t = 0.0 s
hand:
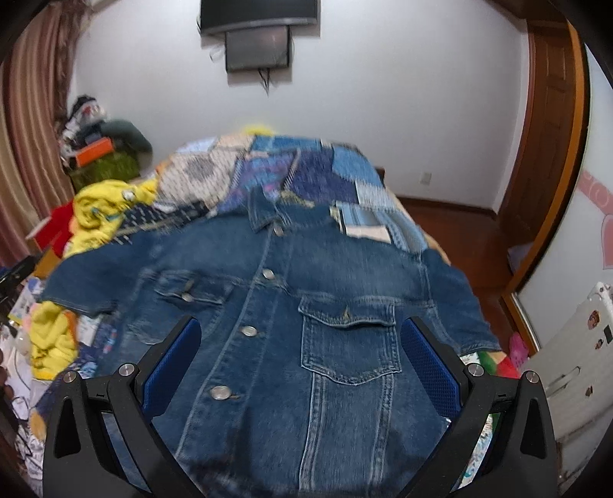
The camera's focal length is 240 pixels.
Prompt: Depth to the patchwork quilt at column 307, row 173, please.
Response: around 655 mm

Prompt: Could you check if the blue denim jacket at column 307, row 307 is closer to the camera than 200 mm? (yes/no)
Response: no

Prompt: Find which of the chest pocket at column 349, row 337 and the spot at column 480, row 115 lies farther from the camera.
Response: the spot at column 480, row 115

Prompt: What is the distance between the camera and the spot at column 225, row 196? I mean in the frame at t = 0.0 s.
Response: around 663 mm

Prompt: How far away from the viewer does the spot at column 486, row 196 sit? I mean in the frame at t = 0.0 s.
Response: around 1617 mm

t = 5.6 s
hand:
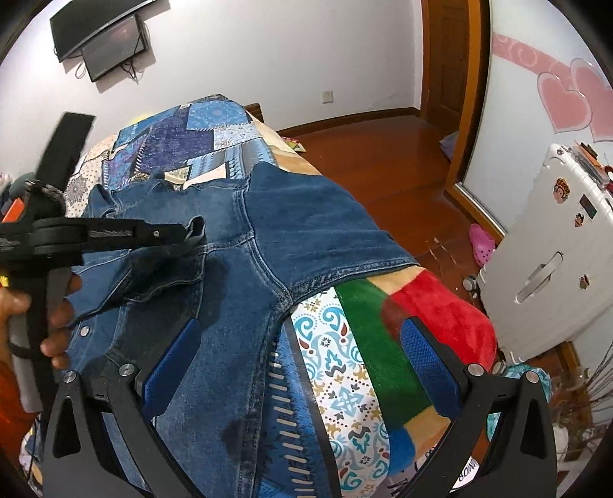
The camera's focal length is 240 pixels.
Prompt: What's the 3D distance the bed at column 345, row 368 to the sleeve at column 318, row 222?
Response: around 163 mm

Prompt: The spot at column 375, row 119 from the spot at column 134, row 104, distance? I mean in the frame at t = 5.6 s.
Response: around 1796 mm

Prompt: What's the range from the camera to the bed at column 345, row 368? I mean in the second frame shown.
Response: around 161 mm

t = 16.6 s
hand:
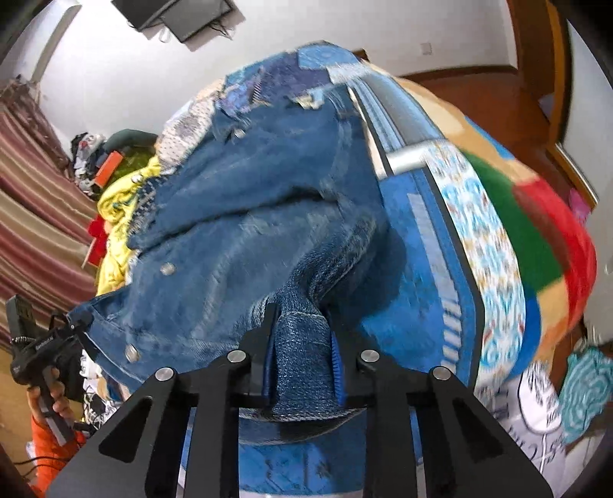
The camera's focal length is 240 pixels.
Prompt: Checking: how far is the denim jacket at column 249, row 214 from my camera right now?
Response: around 267 mm

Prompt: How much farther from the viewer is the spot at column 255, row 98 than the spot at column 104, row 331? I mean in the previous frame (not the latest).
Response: around 1101 mm

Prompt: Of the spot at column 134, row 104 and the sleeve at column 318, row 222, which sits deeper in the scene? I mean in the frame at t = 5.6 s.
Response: the spot at column 134, row 104

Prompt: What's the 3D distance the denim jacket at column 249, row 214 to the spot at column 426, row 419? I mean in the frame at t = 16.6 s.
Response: around 255 mm

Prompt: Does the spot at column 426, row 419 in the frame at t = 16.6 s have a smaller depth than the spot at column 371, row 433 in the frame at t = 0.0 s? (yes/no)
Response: yes

